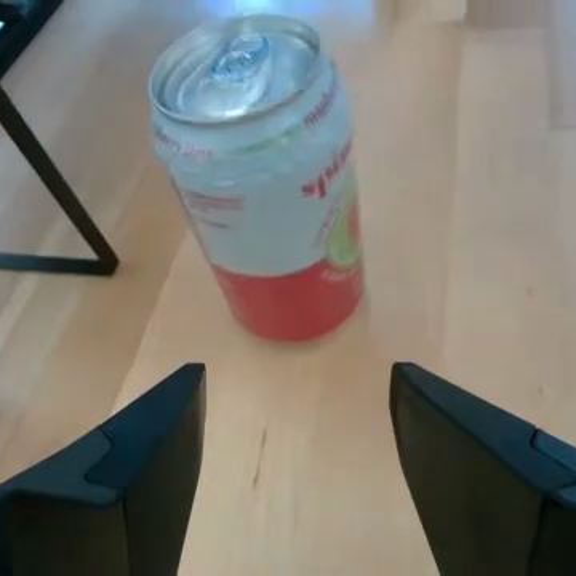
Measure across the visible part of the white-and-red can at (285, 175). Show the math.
True span ≈ 5.7 cm
Opposite edges: (175, 187), (354, 169)
Span in the image = √((354 - 175)² + (187 - 169)²) = 180 px
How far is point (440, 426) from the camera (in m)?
0.082
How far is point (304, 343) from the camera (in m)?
0.233
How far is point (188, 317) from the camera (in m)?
0.257
